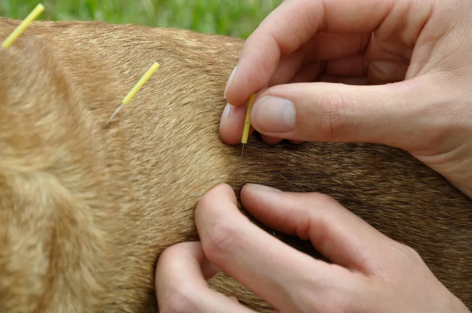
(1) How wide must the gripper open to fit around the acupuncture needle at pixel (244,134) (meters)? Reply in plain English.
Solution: 0.002 meters
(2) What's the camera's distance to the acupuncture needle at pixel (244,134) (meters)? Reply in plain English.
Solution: The acupuncture needle at pixel (244,134) sits about 0.247 meters away.
